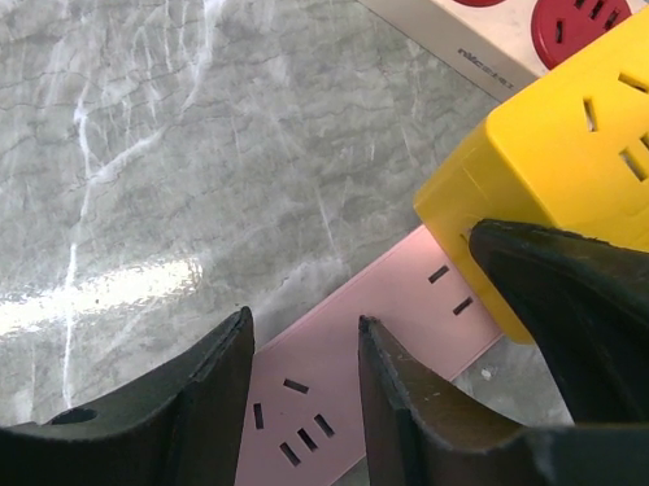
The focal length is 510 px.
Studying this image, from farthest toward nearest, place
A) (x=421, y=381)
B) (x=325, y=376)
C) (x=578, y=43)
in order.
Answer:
1. (x=578, y=43)
2. (x=325, y=376)
3. (x=421, y=381)

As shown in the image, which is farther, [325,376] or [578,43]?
[578,43]

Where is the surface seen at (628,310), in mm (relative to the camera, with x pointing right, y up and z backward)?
(47, -10, -77)

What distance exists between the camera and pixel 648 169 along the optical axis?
0.342 ft

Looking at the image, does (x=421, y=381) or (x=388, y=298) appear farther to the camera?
(x=388, y=298)

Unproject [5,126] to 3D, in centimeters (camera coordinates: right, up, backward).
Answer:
(-10.6, 3.9, -17.0)

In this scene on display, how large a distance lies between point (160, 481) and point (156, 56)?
15.7 cm

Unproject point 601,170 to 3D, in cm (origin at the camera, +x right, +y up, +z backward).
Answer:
(5.7, 1.5, -10.4)

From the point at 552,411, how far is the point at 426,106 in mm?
126

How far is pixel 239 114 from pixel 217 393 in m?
0.114

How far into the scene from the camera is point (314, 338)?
0.501ft

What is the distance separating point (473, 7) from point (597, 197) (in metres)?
0.100

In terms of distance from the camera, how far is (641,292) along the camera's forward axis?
7.5 cm

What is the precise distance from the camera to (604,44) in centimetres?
11.0

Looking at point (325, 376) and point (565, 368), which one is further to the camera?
point (325, 376)

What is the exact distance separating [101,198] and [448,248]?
11.6cm

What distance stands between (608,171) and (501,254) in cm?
2.7

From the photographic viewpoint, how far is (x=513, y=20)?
0.174 meters

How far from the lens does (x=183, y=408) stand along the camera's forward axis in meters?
0.079

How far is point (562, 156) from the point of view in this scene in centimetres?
10.4

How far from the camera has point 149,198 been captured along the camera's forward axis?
175 mm

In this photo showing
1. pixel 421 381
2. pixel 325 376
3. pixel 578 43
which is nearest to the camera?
pixel 421 381

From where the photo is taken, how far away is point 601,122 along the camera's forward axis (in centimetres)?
10.6
